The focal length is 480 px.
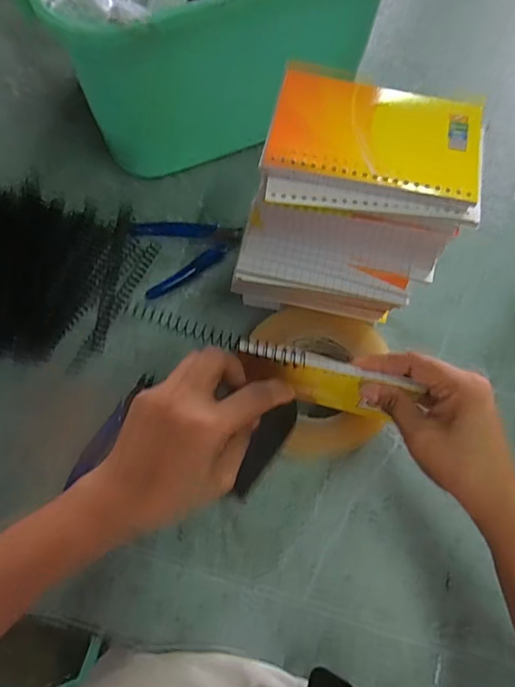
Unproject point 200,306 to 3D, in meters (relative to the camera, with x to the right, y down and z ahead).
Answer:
(-0.057, -0.037, 0.481)

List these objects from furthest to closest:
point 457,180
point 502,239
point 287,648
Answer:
point 502,239, point 287,648, point 457,180

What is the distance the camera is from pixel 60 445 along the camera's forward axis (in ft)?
1.417

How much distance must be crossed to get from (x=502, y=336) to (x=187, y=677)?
1.312 feet

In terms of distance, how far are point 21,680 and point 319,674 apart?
3.627 feet

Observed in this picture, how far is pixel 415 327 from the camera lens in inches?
18.77

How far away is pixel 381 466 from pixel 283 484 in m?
0.087

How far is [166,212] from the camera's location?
51.6 centimetres

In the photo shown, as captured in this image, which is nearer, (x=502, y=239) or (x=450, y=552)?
(x=450, y=552)

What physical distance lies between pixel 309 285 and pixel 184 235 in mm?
193

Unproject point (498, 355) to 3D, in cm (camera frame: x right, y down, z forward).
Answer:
(23.1, 1.2, 46.2)

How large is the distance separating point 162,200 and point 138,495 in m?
0.350

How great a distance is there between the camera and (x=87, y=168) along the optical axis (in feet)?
1.742

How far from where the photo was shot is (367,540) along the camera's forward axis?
1.322ft

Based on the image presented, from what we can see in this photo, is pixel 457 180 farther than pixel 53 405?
No

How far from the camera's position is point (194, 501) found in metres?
0.277

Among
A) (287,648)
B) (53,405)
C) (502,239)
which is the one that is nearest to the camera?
(287,648)

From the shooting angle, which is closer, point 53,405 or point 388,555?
point 388,555

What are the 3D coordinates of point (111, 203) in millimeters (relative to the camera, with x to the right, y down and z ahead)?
(-156, -150, 515)

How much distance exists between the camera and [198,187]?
1.715ft

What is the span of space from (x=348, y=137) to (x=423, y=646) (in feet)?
1.245

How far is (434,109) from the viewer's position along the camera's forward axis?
1.037ft

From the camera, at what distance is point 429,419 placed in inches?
11.81
